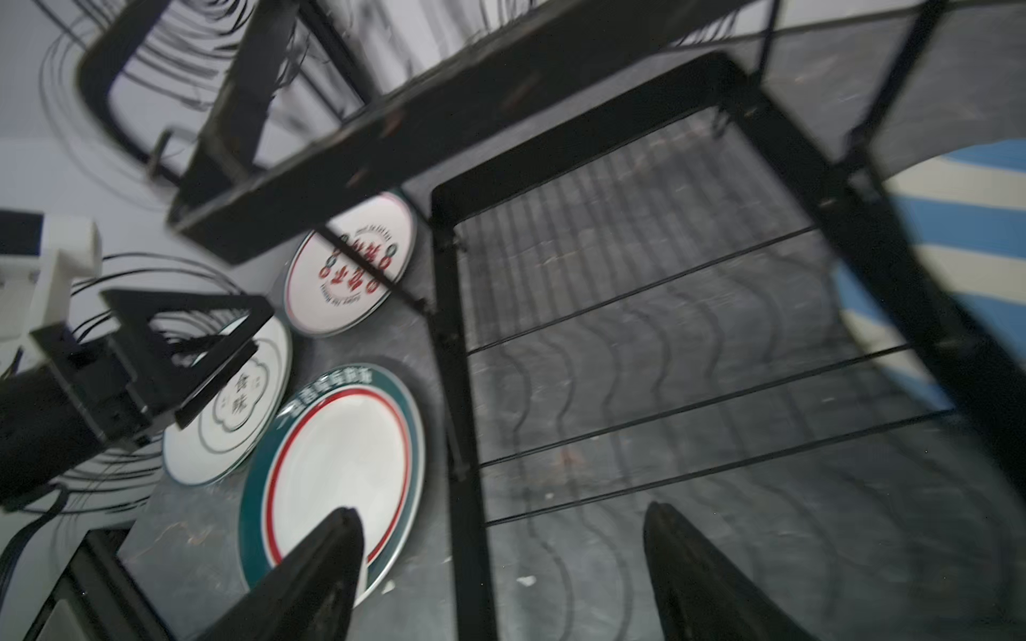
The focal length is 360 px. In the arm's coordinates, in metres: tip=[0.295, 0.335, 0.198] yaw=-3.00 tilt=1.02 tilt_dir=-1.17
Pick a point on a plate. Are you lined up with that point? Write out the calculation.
Plate: at (340, 450)
Where the gripper would land if lowered vertically: (609, 531)
Gap right in the image ≈ -0.248 m
Gap up in the image ≈ 0.063 m
Image right, in the arm's axes = (cos(yaw), sin(yaw)) = (cos(-3.00), sin(-3.00)) = (-0.990, -0.141)
Image up, in the arm's axes = (-sin(yaw), cos(yaw)) = (0.141, -0.990)
Move = gap right × image right + gap up × image up = -0.248 × (-0.990, -0.141) + 0.063 × (0.141, -0.990) = (0.254, -0.027) m
Target = tip + move = (0.295, 0.335) + (0.254, -0.027) = (0.549, 0.308) m
Distance to move = √(0.254² + (-0.027)²) = 0.255 m
Lined up (within 0.02 m)? 0.255 ≥ 0.02, so no
